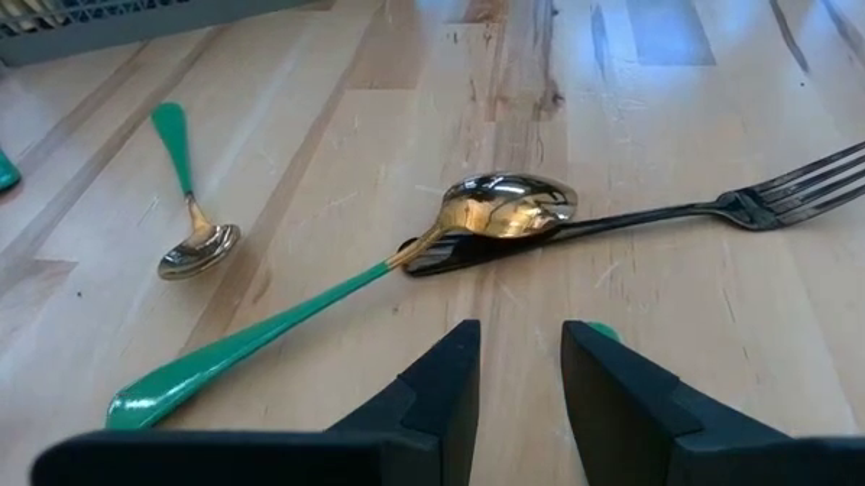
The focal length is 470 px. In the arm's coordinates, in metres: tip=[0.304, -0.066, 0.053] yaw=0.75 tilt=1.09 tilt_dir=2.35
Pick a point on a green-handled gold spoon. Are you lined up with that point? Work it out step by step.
Green-handled gold spoon: pixel (433, 237)
Spot straight below the gripper: (508, 438)
Error right in the picture ≈ -0.026 m
Error up in the picture ≈ 0.075 m
Picture right, in the arm's axes = (cos(yaw), sin(yaw)) = (cos(0.75), sin(0.75)) = (0.732, 0.682)
Picture up, in the arm's axes = (-sin(yaw), cos(yaw)) = (-0.682, 0.732)
Move = error right × picture right + error up × picture up = -0.026 × (0.732, 0.682) + 0.075 × (-0.682, 0.732) = (-0.070, 0.037) m
New position = tip + move = (0.304, -0.066) + (-0.070, 0.037) = (0.234, -0.029) m
Length of the move = √((-0.070)² + 0.037²) = 0.079 m
Lined up (within 0.02 m)? 0.079 ≥ 0.02, so no
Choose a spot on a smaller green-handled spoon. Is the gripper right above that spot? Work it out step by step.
Smaller green-handled spoon: pixel (190, 217)
Spot straight below the gripper: (508, 438)
Error right in the picture ≈ -0.147 m
Error up in the picture ≈ 0.107 m
Picture right, in the arm's axes = (cos(yaw), sin(yaw)) = (cos(0.75), sin(0.75)) = (0.732, 0.682)
Picture up, in the arm's axes = (-sin(yaw), cos(yaw)) = (-0.682, 0.732)
Move = error right × picture right + error up × picture up = -0.147 × (0.732, 0.682) + 0.107 × (-0.682, 0.732) = (-0.181, -0.022) m
New position = tip + move = (0.304, -0.066) + (-0.181, -0.022) = (0.123, -0.088) m
Length of the move = √((-0.181)² + (-0.022)²) = 0.182 m
Lined up (within 0.02 m)? 0.182 ≥ 0.02, so no
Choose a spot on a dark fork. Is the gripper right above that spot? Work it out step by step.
Dark fork: pixel (783, 195)
Spot straight below the gripper: (508, 438)
Error right in the picture ≈ 0.123 m
Error up in the picture ≈ 0.096 m
Picture right, in the arm's axes = (cos(yaw), sin(yaw)) = (cos(0.75), sin(0.75)) = (0.732, 0.682)
Picture up, in the arm's axes = (-sin(yaw), cos(yaw)) = (-0.682, 0.732)
Move = error right × picture right + error up × picture up = 0.123 × (0.732, 0.682) + 0.096 × (-0.682, 0.732) = (0.025, 0.154) m
New position = tip + move = (0.304, -0.066) + (0.025, 0.154) = (0.329, 0.088) m
Length of the move = √(0.025² + 0.154²) = 0.156 m
Lined up (within 0.02 m)? 0.156 ≥ 0.02, so no
